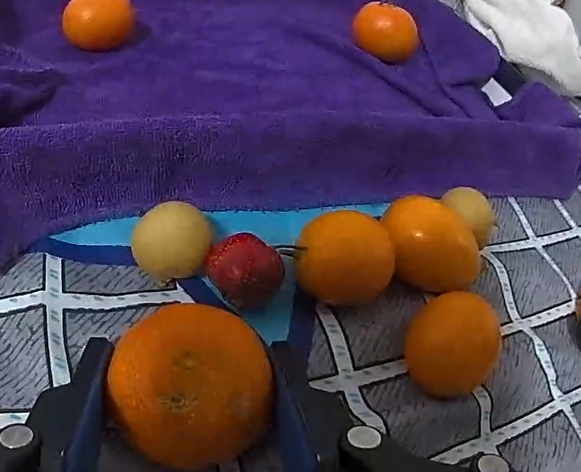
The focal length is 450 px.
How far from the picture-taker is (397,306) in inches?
6.06

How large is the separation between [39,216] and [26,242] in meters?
0.010

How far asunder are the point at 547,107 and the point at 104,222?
0.255 meters

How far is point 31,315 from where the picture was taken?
115 millimetres

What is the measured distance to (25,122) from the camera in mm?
163

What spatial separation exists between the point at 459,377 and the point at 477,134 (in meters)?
0.109

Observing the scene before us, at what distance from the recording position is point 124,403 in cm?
8.7

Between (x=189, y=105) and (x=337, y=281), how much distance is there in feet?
0.364

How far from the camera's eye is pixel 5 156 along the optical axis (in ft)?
0.366

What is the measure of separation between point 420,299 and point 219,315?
8.5 cm

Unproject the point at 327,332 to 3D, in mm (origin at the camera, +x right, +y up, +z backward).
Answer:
(13, -30, -141)

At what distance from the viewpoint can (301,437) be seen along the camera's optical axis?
0.078 metres

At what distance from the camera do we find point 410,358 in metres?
0.131

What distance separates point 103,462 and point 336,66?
0.763 feet

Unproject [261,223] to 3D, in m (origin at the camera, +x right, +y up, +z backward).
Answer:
(-0.010, 0.005, -0.161)

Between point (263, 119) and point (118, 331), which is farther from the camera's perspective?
point (263, 119)

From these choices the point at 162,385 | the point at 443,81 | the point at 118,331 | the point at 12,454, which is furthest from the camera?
the point at 443,81

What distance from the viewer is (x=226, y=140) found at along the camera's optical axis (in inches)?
5.55

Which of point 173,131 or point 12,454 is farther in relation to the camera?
point 173,131

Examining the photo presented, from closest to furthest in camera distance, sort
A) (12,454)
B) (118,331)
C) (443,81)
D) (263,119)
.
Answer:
(12,454) → (118,331) → (263,119) → (443,81)

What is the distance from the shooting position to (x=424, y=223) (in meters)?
0.149

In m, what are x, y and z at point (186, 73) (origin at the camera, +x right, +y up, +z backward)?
(-0.050, 0.082, -0.210)
